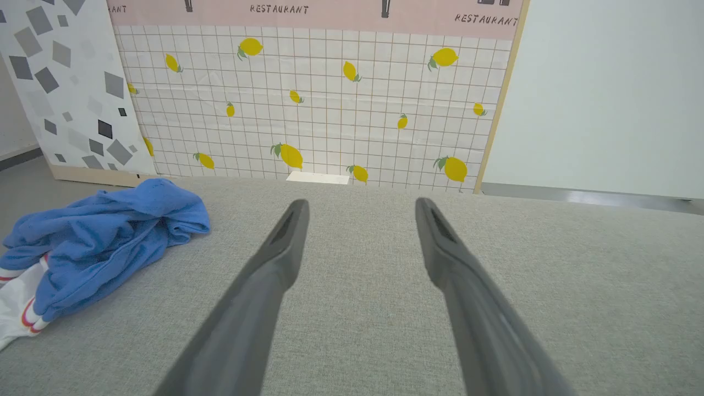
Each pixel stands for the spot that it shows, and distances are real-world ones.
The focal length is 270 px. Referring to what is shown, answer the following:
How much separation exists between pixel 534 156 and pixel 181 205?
122.9cm

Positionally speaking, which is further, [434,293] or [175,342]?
[434,293]

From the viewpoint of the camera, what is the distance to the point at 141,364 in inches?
7.59

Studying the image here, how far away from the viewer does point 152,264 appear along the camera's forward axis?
11.05 inches

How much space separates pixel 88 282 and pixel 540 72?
4.116 ft

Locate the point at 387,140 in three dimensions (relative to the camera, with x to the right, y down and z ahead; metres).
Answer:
(0.130, -0.163, 0.927)

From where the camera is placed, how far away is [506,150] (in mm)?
1074

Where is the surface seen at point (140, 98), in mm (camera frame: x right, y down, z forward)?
(-759, -323, 947)

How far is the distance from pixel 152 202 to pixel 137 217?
0.022 m

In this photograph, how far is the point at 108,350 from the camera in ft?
0.657

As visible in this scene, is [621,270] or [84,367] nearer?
[84,367]

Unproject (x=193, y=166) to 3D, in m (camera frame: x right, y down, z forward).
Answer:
(-0.625, -0.082, 1.064)

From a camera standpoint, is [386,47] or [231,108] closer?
[386,47]

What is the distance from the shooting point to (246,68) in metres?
0.863

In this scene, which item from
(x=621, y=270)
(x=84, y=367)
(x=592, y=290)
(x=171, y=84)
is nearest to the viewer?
(x=84, y=367)

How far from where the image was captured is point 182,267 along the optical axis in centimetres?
27.9

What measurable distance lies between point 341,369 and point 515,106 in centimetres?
111.0

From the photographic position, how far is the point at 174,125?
98.8cm

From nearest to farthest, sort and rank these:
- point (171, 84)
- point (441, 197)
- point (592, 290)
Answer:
point (592, 290) < point (441, 197) < point (171, 84)

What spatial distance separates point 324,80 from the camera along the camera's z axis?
33.81 inches

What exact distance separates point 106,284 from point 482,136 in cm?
96.3

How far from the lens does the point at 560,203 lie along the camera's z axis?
446mm

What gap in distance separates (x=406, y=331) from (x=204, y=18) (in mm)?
995
